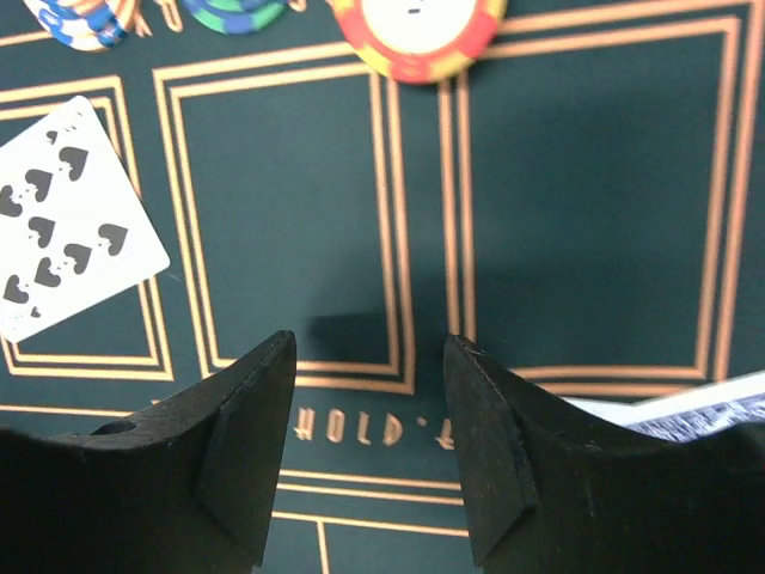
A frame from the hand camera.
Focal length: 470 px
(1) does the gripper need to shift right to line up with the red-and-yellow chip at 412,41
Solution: yes
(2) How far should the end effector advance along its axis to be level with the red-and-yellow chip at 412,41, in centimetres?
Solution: 3.5 centimetres
